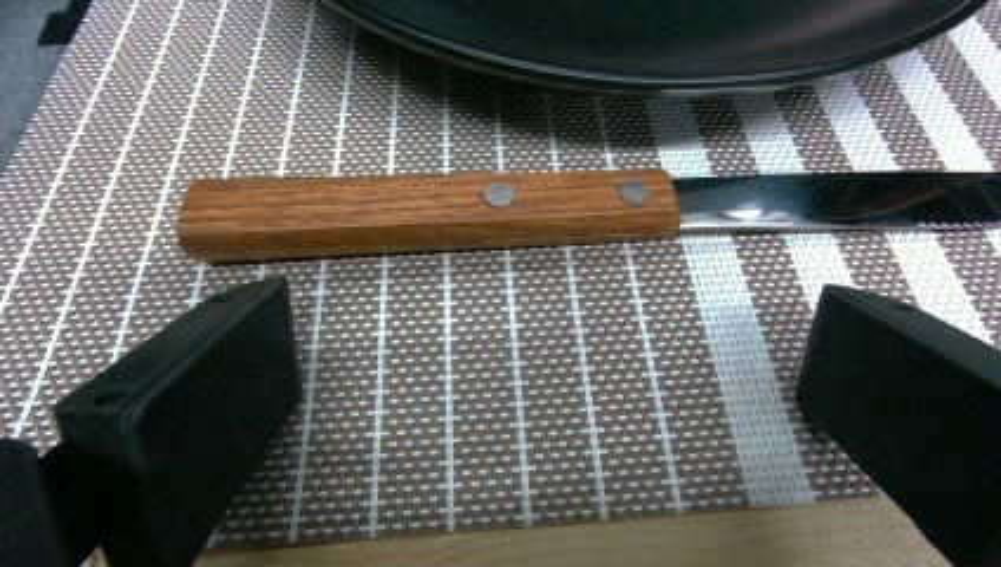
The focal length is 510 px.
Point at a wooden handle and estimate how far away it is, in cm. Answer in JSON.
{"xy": [256, 218], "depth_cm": 9.7}
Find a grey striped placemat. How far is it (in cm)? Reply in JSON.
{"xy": [551, 386], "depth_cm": 9.4}
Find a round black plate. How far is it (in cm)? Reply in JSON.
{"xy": [605, 46], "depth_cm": 12.2}
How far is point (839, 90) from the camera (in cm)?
13.2
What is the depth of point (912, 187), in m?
0.11
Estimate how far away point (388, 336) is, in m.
0.10
